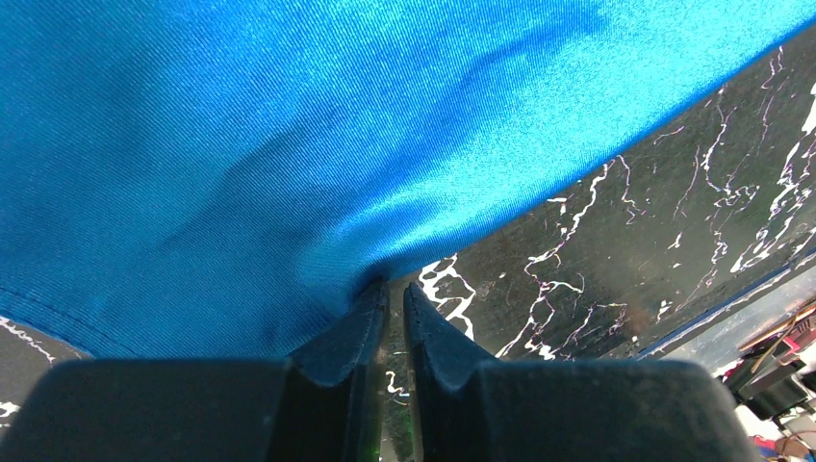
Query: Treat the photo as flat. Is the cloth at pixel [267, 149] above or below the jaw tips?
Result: Above.
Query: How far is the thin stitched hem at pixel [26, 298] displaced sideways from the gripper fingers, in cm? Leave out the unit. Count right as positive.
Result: -8.4
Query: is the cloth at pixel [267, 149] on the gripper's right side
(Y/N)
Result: N.
